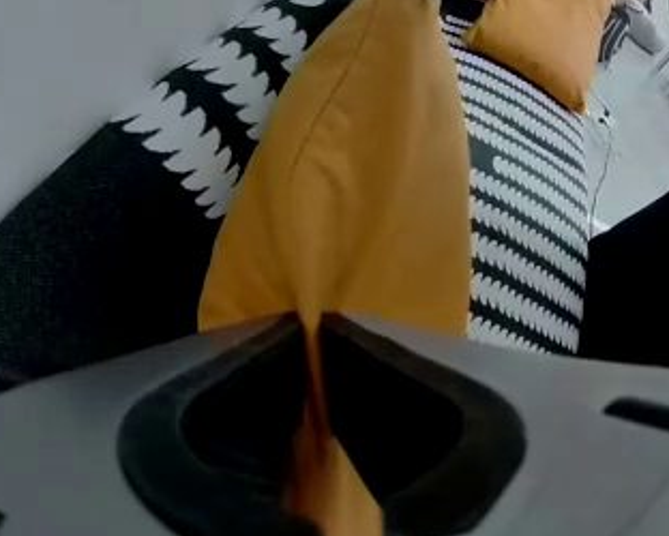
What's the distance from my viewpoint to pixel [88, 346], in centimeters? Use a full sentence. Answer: Pixel [88, 346] sits 17 cm from the camera.
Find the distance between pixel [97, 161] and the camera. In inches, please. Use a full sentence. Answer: Relative to the camera, pixel [97, 161] sits at a depth of 6 in.
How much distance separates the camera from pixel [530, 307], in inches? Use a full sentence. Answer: In camera coordinates, pixel [530, 307] has a depth of 21 in.
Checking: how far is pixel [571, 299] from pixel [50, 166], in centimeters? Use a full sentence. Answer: Taking depth into account, pixel [571, 299] and pixel [50, 166] are 74 cm apart.
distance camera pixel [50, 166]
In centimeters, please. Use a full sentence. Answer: The range from the camera to pixel [50, 166] is 14 cm.
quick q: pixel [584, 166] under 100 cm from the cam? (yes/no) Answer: yes
